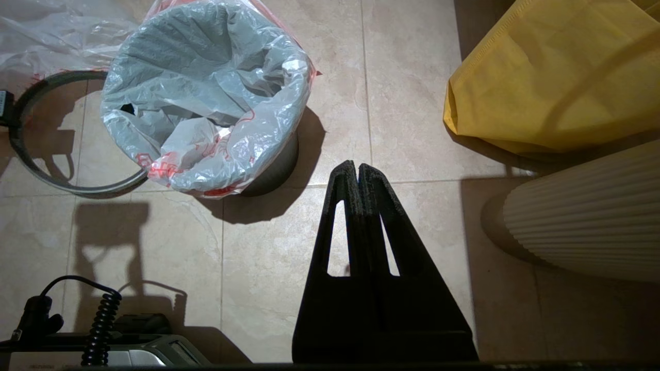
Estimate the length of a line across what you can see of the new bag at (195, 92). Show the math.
Physical size: about 26.8 cm
Edge pixels: (108, 71), (300, 118)
Size in the image = sqrt((300 - 108)^2 + (118 - 71)^2) = 198 px
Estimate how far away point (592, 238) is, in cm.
41.0
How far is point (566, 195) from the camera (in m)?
0.438
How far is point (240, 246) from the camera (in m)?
0.654
